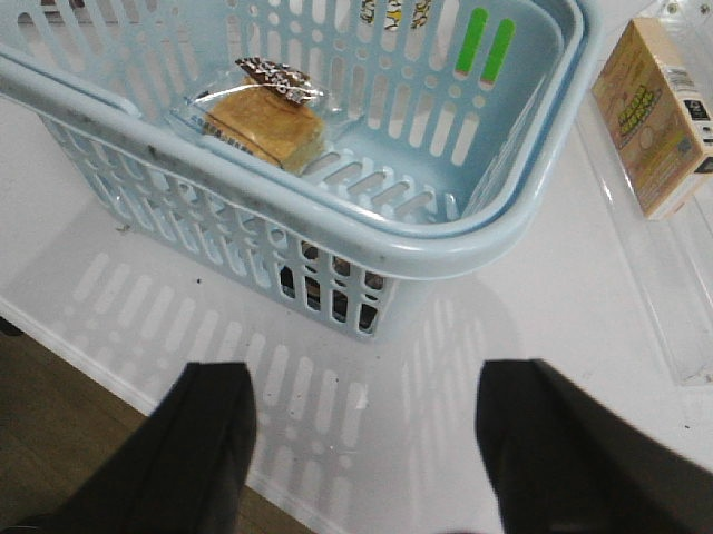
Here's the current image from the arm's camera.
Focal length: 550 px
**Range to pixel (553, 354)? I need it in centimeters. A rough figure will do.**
The camera is separated from pixel (553, 354) by 40 cm.

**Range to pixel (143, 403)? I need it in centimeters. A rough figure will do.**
The camera is separated from pixel (143, 403) by 36 cm.

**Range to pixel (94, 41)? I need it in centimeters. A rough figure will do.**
The camera is separated from pixel (94, 41) by 36 cm.

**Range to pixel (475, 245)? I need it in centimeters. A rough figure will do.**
The camera is separated from pixel (475, 245) by 22 cm.

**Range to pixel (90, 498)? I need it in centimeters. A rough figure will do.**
The camera is separated from pixel (90, 498) by 7 cm.

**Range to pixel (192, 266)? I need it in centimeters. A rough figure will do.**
The camera is separated from pixel (192, 266) by 41 cm.

